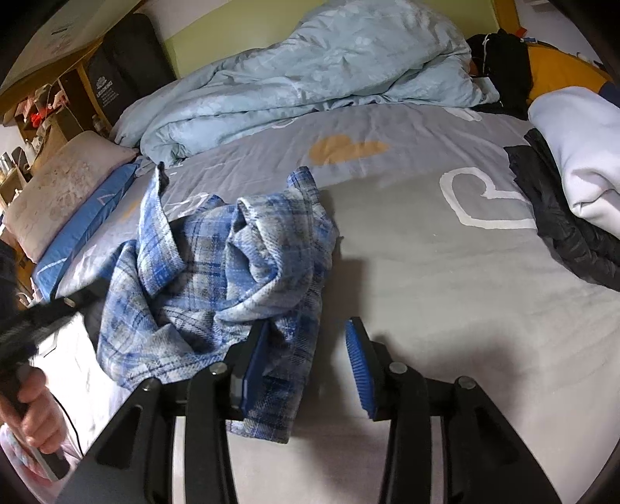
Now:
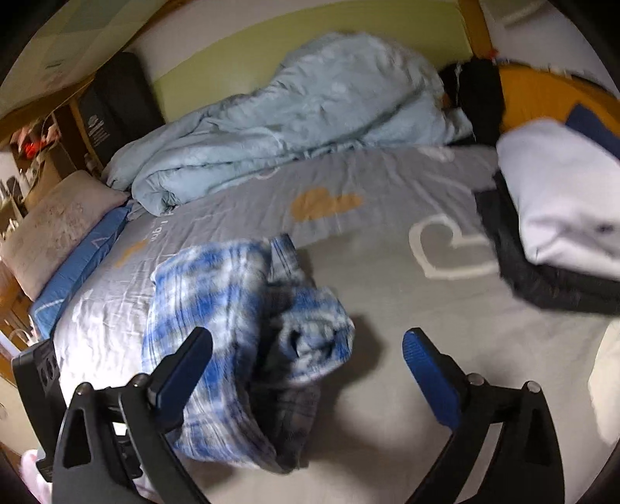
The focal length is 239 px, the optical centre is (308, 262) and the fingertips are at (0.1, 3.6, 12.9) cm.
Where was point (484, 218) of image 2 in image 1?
[519, 173]
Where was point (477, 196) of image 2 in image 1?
[511, 151]
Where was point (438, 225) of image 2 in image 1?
[469, 176]
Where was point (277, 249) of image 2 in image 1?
[294, 182]
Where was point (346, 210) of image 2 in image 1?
[370, 155]
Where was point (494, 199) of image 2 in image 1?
[531, 152]
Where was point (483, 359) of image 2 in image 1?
[524, 320]
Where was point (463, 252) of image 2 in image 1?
[498, 205]
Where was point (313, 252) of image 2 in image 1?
[334, 192]
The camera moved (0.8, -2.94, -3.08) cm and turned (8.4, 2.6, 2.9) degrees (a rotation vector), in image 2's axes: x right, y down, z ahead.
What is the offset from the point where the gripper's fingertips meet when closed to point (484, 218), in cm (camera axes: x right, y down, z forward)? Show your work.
Same point in image 1: (519, 173)
Lens distortion: too large to triangulate
Estimated depth ≈ 22.2 cm
Right of the camera ≈ 20.8 cm
Down from the camera ≈ -5.3 cm
Offset = (right, down, depth) − fingertips = (20.8, -5.3, 22.2) − (0.1, 3.6, 12.9) = (20.7, -8.9, 9.3) cm
Would closing now pinch that exact spot? no
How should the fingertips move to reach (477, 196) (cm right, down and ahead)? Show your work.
Same point in image 1: (511, 151)
Lens distortion: too large to triangulate
Estimated depth ≈ 23.9 cm
Right of the camera ≈ 21.5 cm
Down from the camera ≈ -8.5 cm
Offset = (right, down, depth) − fingertips = (21.5, -8.5, 23.9) − (0.1, 3.6, 12.9) = (21.4, -12.1, 11.0) cm
Would closing now pinch that exact spot? no
